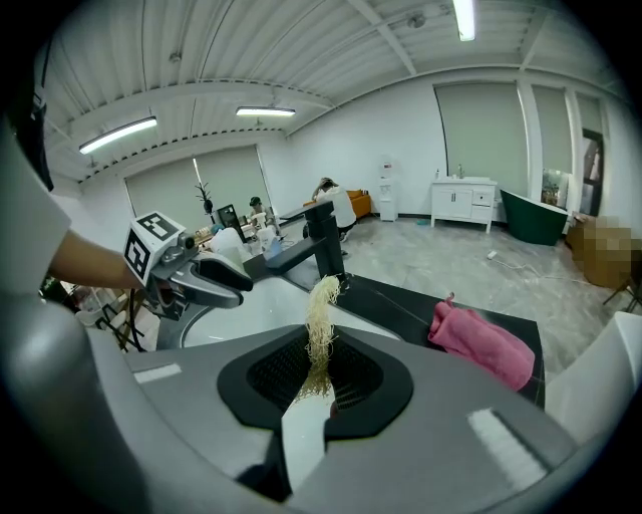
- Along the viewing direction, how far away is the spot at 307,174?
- About 4.107 metres
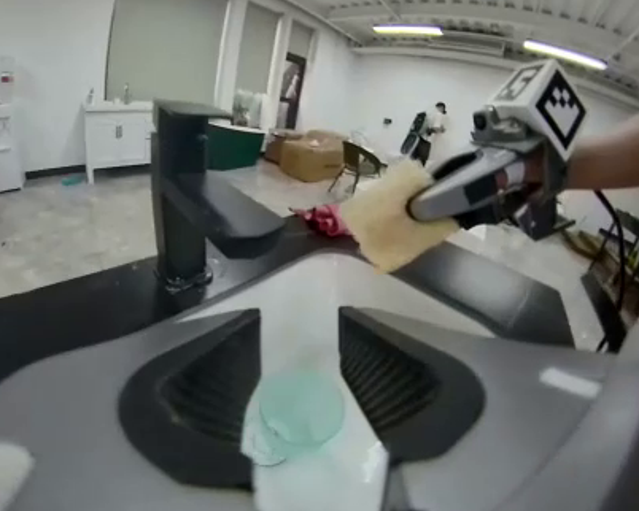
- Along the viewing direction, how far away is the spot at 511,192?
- About 0.207 metres
